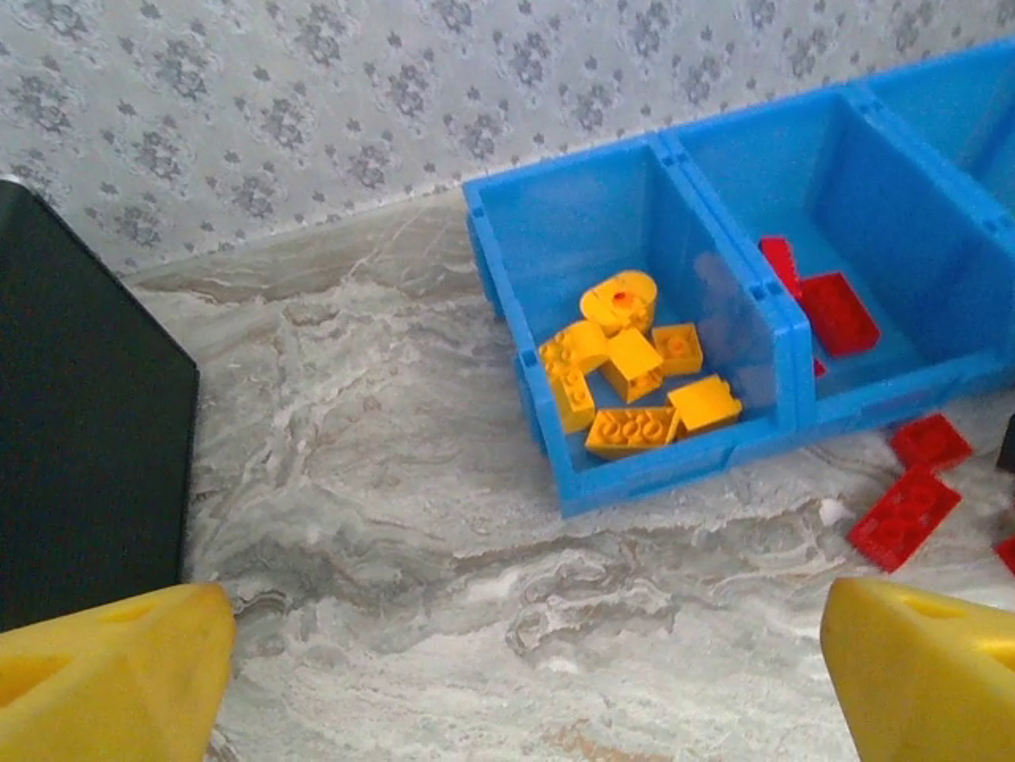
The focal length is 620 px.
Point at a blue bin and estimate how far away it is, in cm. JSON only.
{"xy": [559, 226], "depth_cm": 49.8}
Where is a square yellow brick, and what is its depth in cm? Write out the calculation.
Pixel: (706, 404)
Edges: (677, 415), (731, 395)
Apparent size = √((731 − 677)² + (415 − 395)²) = 58 px
Real size ≈ 4.0 cm
Distance = focal length × real size ÷ apparent size = 620 × 4.0 ÷ 58 = 42.8 cm
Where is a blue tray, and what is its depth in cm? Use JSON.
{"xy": [830, 170], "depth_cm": 49.6}
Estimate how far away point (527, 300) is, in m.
0.53
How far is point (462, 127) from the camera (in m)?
0.61
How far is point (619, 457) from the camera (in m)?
0.43
